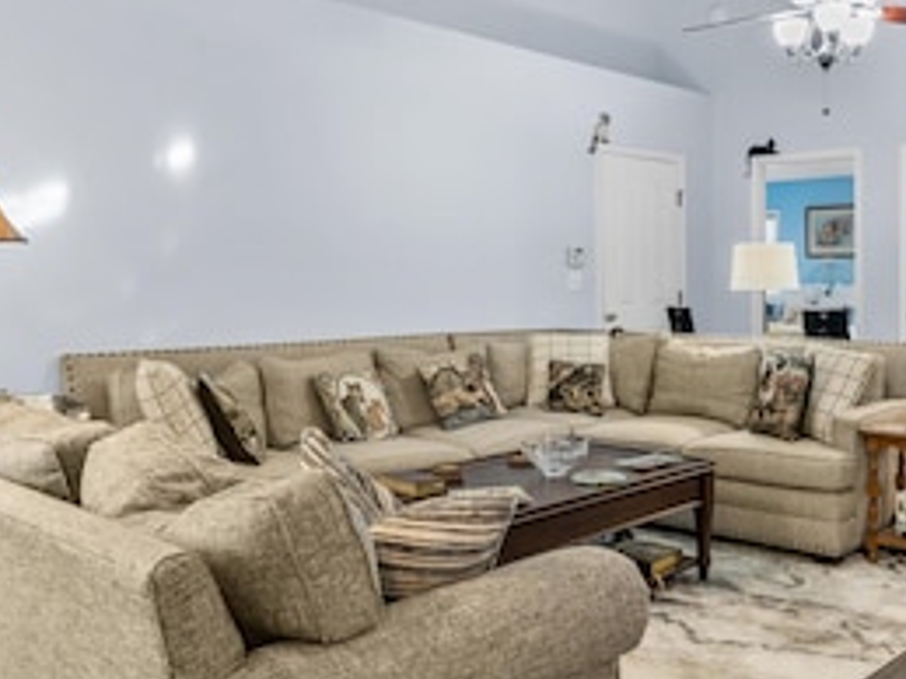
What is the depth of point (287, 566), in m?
1.611
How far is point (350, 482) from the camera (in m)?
1.961
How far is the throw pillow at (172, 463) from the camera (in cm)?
195.8
